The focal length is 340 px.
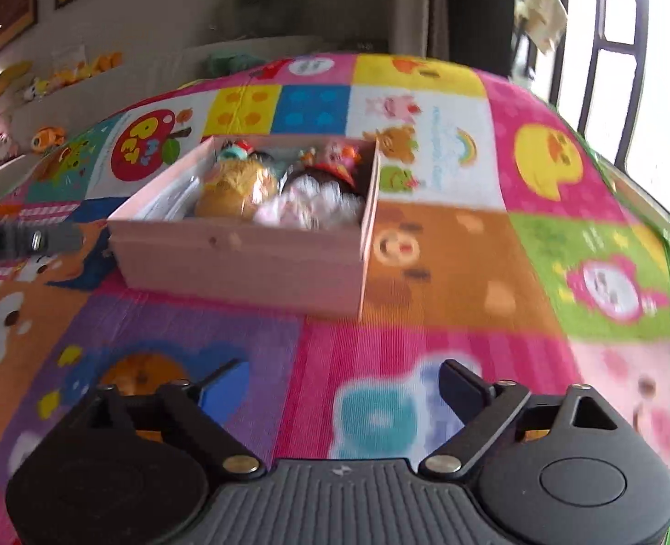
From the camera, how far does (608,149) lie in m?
1.935

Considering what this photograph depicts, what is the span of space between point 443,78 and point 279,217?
394 mm

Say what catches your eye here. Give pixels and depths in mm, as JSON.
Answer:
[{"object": "pink box", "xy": [246, 259], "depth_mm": 219}, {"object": "colourful play mat", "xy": [429, 339], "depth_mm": 220}]

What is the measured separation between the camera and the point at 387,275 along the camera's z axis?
27.3 centimetres

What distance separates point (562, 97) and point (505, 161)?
3404 millimetres

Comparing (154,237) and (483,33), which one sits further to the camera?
(483,33)

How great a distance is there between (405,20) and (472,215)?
24.02 inches

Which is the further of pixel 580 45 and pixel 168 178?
pixel 580 45

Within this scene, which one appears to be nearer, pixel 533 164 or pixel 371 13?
pixel 533 164

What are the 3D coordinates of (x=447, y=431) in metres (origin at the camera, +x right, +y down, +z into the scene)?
(0.062, 0.087, 0.167)

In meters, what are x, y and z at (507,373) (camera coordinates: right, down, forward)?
(0.112, 0.064, 0.195)

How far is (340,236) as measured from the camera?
20.0 centimetres

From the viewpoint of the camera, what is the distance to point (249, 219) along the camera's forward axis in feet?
0.728

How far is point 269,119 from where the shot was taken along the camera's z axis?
42.6 cm

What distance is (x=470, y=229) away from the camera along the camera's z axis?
13.01 inches

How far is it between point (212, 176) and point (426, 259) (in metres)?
0.187

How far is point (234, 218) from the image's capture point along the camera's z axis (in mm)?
227

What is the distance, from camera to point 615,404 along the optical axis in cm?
16.8
